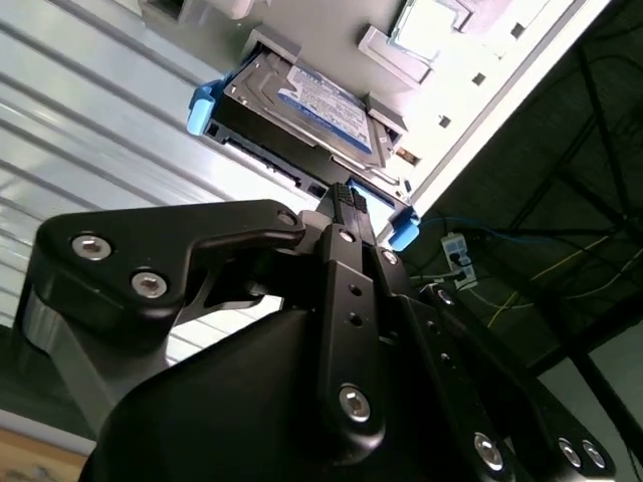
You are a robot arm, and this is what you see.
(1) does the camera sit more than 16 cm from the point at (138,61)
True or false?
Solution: true
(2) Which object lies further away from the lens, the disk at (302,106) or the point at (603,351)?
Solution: The point at (603,351), by depth.
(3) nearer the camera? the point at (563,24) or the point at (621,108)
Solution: Closer: the point at (563,24)
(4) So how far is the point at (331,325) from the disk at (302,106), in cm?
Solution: Best guess: 15.6 cm.
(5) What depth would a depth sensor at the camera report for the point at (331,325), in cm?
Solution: Approximately 7.9 cm.
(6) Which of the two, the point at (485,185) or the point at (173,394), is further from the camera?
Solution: The more distant is the point at (485,185).
